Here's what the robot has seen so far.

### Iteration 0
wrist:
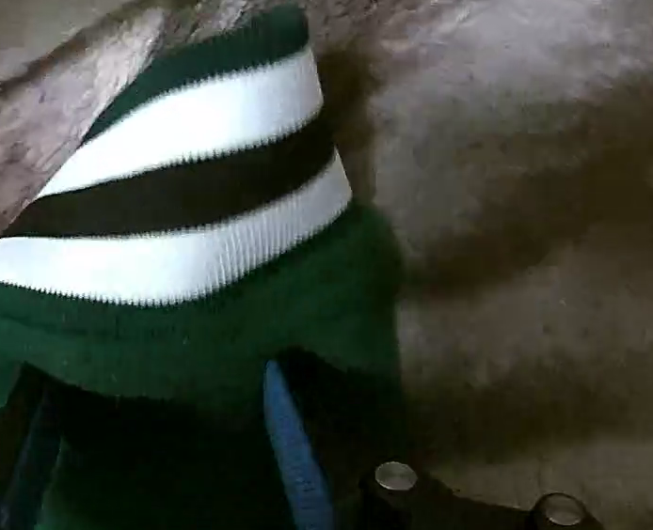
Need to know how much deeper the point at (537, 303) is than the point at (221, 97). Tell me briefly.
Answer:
Depth difference is 0.022 meters.
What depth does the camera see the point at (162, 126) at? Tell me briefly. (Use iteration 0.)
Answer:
Close to 0.105 meters.

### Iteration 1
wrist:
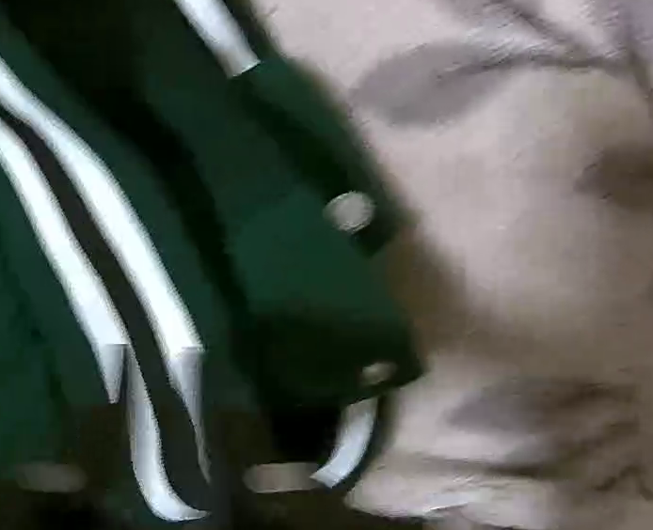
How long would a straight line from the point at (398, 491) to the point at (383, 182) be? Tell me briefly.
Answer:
Looks like 0.139 meters.
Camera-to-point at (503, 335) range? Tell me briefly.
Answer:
That's 0.225 meters.
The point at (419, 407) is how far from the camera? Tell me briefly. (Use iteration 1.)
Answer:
0.245 meters or so.
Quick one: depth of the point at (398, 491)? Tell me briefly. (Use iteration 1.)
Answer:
Estimated at 0.256 meters.
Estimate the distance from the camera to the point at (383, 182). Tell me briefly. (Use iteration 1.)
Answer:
That's 0.228 meters.
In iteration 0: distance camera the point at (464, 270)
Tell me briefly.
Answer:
Its depth is about 0.130 meters.
